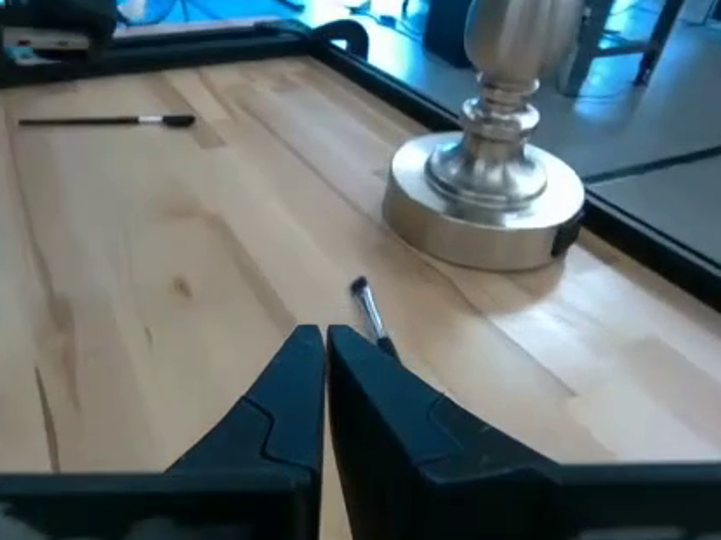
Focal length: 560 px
camera-to-point (x=704, y=323) distance (centimeters):
35.1
camera-to-point (x=344, y=28) distance (centimeters):
67.6
camera-to-point (x=320, y=207) distance (centimeters):
40.3
camera-to-point (x=158, y=335) distance (centimeters):
28.4
